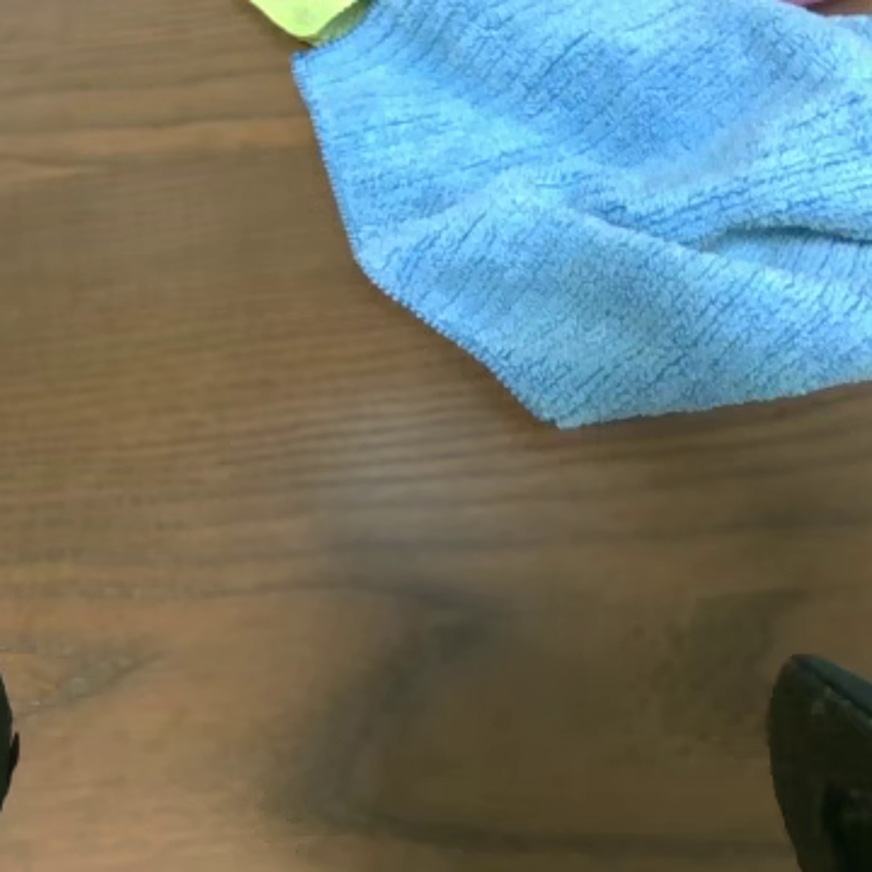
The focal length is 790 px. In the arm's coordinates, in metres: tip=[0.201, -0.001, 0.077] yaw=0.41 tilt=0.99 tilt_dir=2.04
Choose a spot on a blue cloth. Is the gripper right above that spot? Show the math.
Blue cloth: pixel (684, 194)
Spot straight below the gripper: (413, 812)
Error right in the image ≈ 0.079 m
Error up in the image ≈ 0.149 m
Image right, in the arm's axes = (cos(yaw), sin(yaw)) = (cos(0.41), sin(0.41)) = (0.917, 0.399)
Image up, in the arm's axes = (-sin(yaw), cos(yaw)) = (-0.399, 0.917)
Move = error right × image right + error up × image up = 0.079 × (0.917, 0.399) + 0.149 × (-0.399, 0.917) = (0.013, 0.168) m
Goal = tip + move = (0.201, -0.001) + (0.013, 0.168) = (0.214, 0.167) m
Distance to move = √(0.013² + 0.168²) = 0.169 m
Lined up (within 0.02 m)? 0.169 ≥ 0.02, so no
